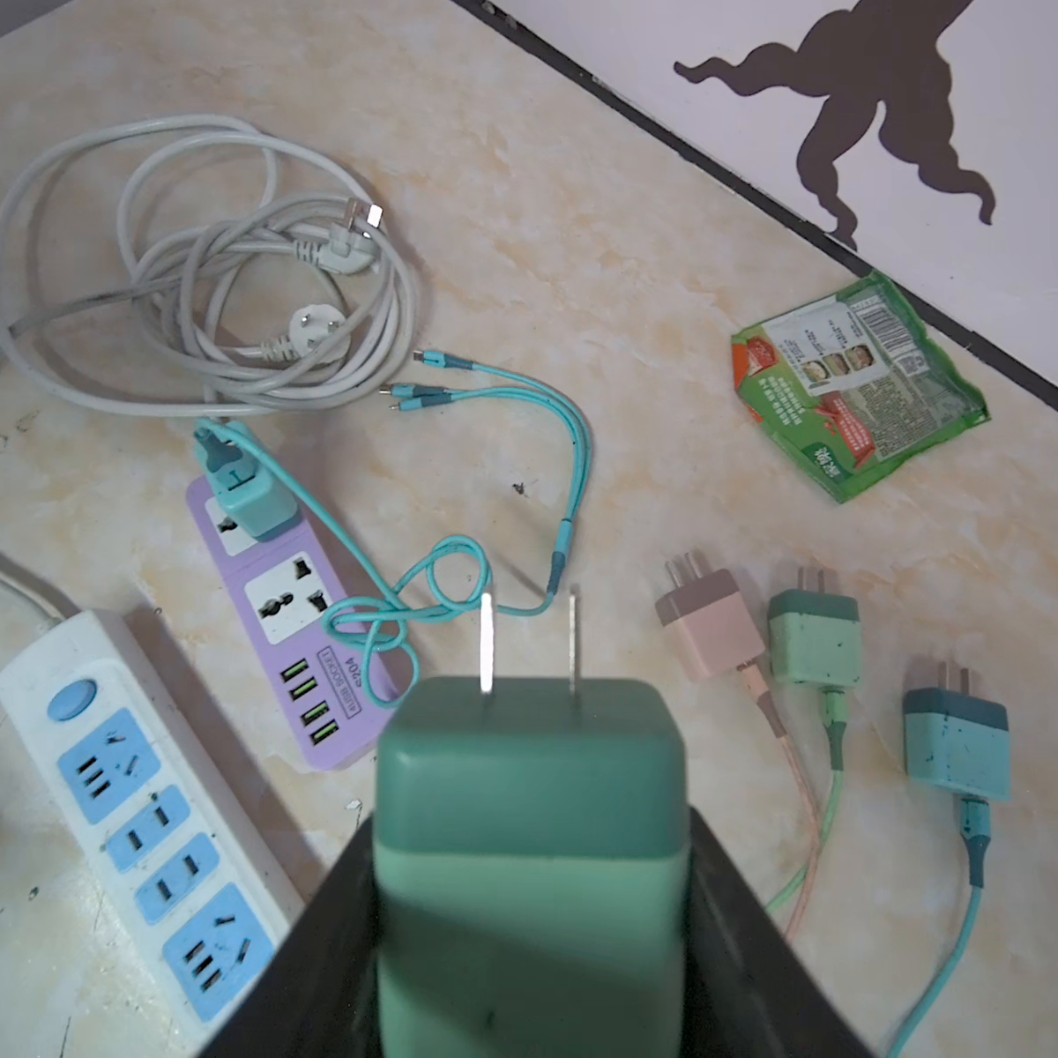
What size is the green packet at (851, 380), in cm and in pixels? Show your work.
Physical span: about 12.2 cm
Opposite edges: (808, 304), (900, 465)
Apparent span = sqrt((900 - 808)^2 + (465 - 304)^2) = 185 px
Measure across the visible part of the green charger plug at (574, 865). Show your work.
Physical span: about 3.9 cm
Opposite edges: (374, 865), (689, 865)
Apparent span = 689 - 374 = 315 px
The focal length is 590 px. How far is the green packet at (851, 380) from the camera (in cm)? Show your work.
Depth = focal length * physical span / apparent span = 590 * 12.2 / 185 = 38.9 cm
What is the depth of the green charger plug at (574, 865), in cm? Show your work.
Depth = focal length * physical span / apparent span = 590 * 3.9 / 315 = 7.3 cm
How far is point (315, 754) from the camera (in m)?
0.272
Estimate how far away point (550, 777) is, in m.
0.072
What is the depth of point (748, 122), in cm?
46.5
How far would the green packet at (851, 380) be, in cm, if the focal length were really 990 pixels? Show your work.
Depth = focal length * physical span / apparent span = 990 * 12.2 / 185 = 65.3 cm
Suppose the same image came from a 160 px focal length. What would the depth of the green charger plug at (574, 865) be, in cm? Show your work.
Depth = focal length * physical span / apparent span = 160 * 3.9 / 315 = 2.0 cm
